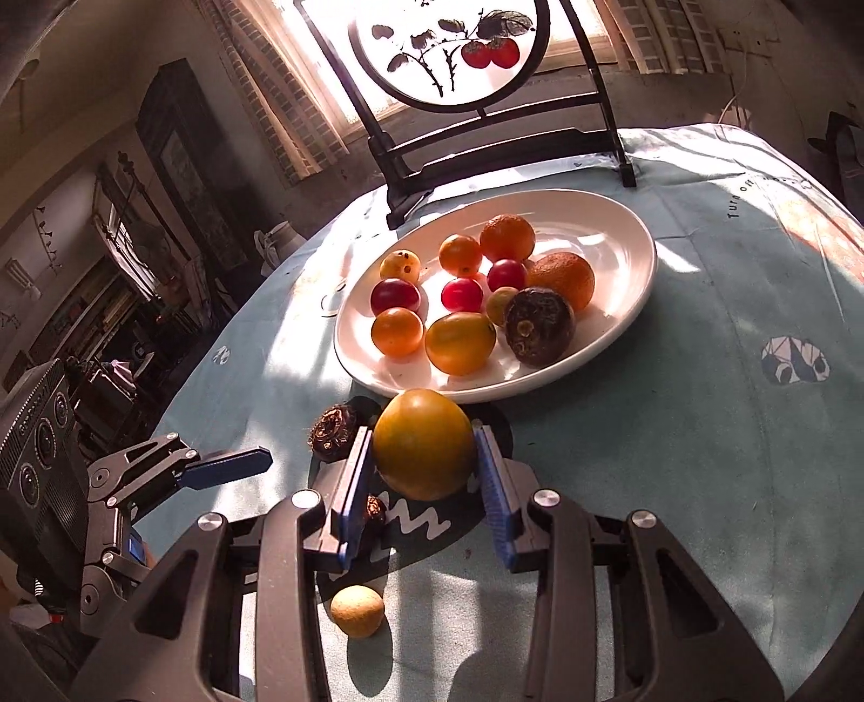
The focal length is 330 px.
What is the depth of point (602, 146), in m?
0.339
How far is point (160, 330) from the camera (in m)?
2.815
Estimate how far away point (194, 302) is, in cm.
175.3
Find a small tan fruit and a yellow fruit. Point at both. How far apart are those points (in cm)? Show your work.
Small tan fruit: pixel (357, 611), depth ≈ 11.4 cm
Yellow fruit: pixel (424, 443), depth ≈ 10.7 cm
Difference in the image plane ≈ 9.2 cm
Depth difference = 11.4 − 10.7 = 0.7 cm
Total distance = √(difference in the image plane² + depth difference²) = √(9.2² + 0.7²) = 9.2 cm
